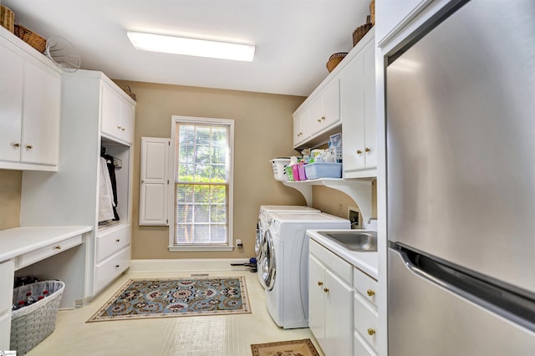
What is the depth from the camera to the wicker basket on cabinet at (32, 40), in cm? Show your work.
Edges: (14, 26), (46, 48)
Actual size across the line of sight ≈ 33.3 cm
Size in the image = √((46 - 14)² + (48 - 26)²) = 39 px
Focal length ≈ 240 px
Distance = focal length · actual size / size in the image = 240 · 33.3 / 39 = 204.9 cm
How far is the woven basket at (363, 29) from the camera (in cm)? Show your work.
Edges: (370, 15), (353, 46)
Actual size across the line of sight ≈ 27.5 cm
Size in the image = √((370 - 353)² + (46 - 15)²) = 35 px
Distance = focal length · actual size / size in the image = 240 · 27.5 / 35 = 188.6 cm
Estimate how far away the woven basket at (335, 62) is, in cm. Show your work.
Edges: (347, 52), (328, 72)
Actual size across the line of sight ≈ 25.9 cm
Size in the image = √((347 - 328)² + (72 - 52)²) = 28 px
Distance = focal length · actual size / size in the image = 240 · 25.9 / 28 = 222.0 cm
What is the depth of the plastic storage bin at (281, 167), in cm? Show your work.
Edges: (280, 157), (280, 181)
Actual size across the line of sight ≈ 32.1 cm
Size in the image = 181 - 157 = 24 px
Distance = focal length · actual size / size in the image = 240 · 32.1 / 24 = 321.0 cm
